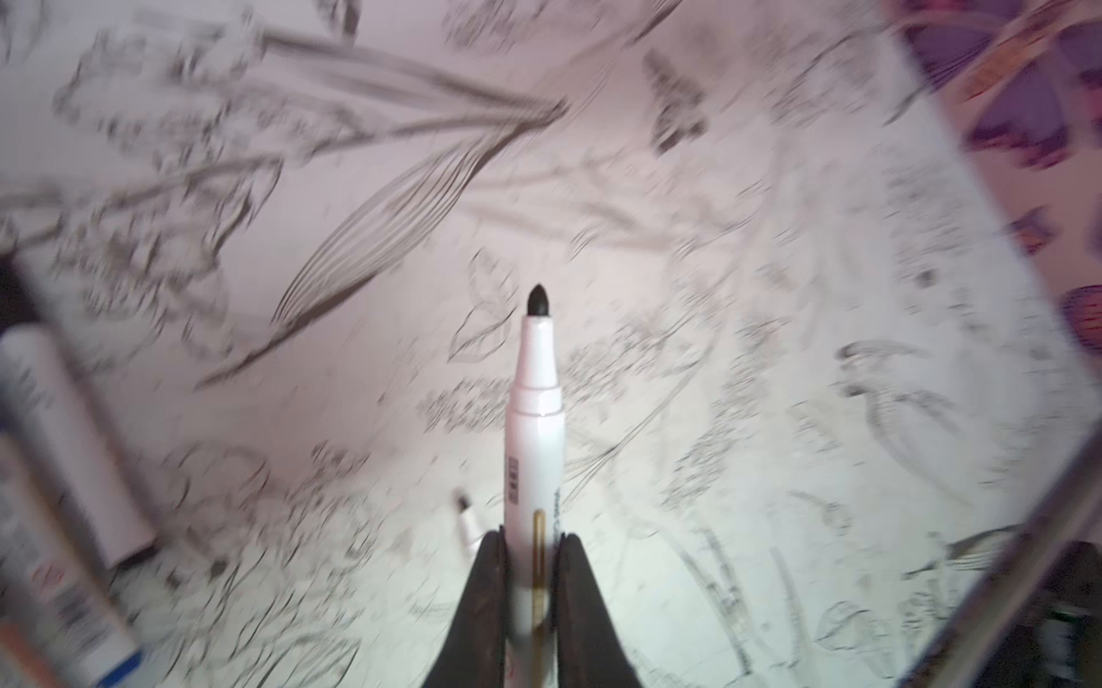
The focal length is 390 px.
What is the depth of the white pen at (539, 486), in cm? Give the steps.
Actual size: about 1.2 cm
Opposite edges: (505, 486), (560, 486)
Apparent size = 560 - 505 = 55 px
Distance from the camera = focal length * actual size / apparent size = 390 * 1.2 / 55 = 8.5 cm
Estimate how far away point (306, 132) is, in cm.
22.3
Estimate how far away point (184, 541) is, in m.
0.168
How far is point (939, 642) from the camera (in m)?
0.272
